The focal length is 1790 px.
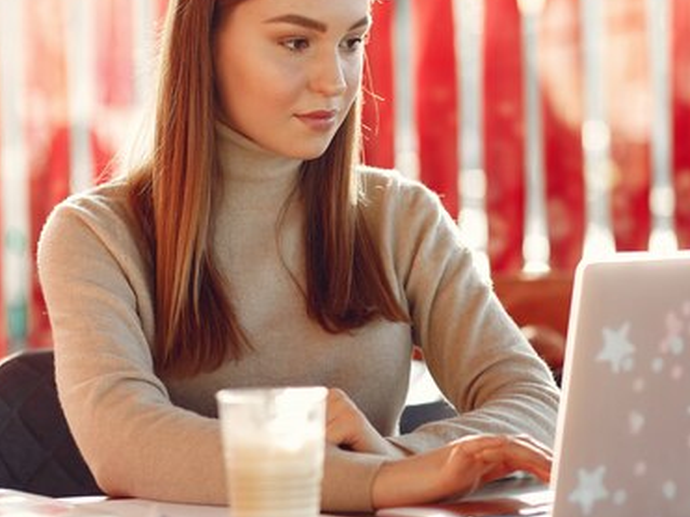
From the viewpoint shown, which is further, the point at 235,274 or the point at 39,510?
the point at 235,274

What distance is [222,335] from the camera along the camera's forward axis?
6.06ft

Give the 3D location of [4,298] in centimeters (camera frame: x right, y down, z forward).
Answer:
(-72, 8, 380)

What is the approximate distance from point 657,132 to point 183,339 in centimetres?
223

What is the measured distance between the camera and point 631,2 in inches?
150

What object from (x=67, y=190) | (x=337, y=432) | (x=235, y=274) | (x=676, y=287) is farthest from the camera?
(x=67, y=190)

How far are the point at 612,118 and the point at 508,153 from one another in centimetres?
24

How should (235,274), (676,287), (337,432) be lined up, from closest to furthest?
(676,287) < (337,432) < (235,274)

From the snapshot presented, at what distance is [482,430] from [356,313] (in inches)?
11.3

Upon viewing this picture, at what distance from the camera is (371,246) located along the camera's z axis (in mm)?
1988

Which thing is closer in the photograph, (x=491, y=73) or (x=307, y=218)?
(x=307, y=218)

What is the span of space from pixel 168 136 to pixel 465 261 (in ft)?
1.25

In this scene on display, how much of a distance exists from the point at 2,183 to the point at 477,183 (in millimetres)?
1017

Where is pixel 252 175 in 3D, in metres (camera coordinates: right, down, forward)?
(-0.10, -0.09, 1.94)

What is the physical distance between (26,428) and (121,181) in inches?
11.5

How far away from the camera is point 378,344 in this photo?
1945 mm

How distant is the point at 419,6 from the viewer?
12.4 ft

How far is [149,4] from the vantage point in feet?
12.4

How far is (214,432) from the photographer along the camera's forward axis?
61.2 inches

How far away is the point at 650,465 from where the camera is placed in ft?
4.23

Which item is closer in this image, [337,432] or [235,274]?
[337,432]

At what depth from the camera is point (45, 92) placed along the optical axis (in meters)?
3.75

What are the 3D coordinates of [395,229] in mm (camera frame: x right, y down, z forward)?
(57, -33, 2021)
